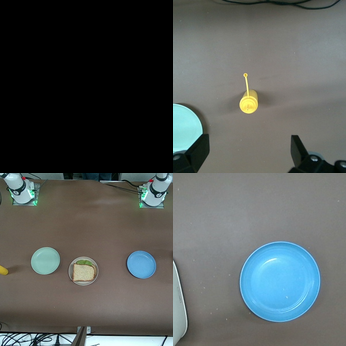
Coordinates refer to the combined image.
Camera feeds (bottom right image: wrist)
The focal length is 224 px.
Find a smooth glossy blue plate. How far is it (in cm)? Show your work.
Position in the image: (280, 281)
Edge pixels: (239, 281), (320, 281)
Apparent size = 320 - 239 = 81 px
Real size: about 20.0 cm
Depth = focal length * real size / apparent size = 224 * 20.0 / 81 = 55.3 cm
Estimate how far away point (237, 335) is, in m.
0.589
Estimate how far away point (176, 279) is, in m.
0.539
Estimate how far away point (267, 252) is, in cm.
55.1
